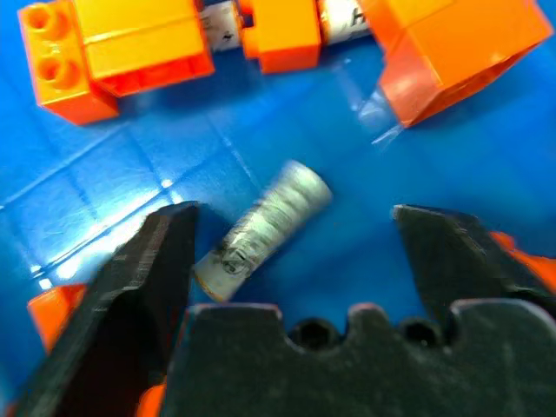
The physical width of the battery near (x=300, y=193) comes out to 14 millimetres.
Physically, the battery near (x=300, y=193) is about 47 millimetres in length.
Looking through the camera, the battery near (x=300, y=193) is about 102 millimetres away.
